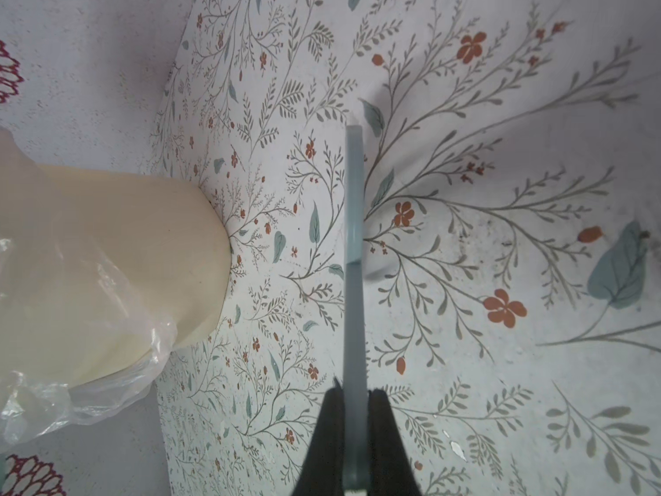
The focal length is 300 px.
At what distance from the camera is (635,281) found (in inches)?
4.12

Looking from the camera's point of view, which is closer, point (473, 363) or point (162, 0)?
point (473, 363)

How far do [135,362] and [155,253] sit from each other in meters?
0.11

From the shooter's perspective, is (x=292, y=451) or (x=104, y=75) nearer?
(x=292, y=451)

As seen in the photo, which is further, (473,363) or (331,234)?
(331,234)

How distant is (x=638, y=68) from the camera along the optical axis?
9.9cm

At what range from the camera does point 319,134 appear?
23.8 centimetres

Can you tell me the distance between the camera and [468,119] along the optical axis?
0.15 m

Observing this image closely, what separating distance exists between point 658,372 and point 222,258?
36.9 cm

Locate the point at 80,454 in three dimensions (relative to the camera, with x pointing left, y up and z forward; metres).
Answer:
(0.536, -0.416, 0.704)

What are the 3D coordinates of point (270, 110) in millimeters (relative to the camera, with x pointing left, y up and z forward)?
(57, 124, 288)

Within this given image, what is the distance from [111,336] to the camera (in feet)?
0.90

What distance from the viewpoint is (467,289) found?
0.512ft

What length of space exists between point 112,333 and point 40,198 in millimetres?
120

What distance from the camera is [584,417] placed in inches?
4.78

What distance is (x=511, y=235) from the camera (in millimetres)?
137

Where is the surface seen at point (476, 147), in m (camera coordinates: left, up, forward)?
(-0.076, 0.049, 0.146)

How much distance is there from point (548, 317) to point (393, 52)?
0.542ft

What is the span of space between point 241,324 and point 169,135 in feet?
1.14

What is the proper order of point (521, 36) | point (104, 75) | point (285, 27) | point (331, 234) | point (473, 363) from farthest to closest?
1. point (104, 75)
2. point (285, 27)
3. point (331, 234)
4. point (473, 363)
5. point (521, 36)

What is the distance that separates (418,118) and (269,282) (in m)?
0.21

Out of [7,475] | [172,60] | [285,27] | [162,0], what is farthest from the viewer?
[7,475]

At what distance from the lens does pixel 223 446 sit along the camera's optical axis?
0.45 metres
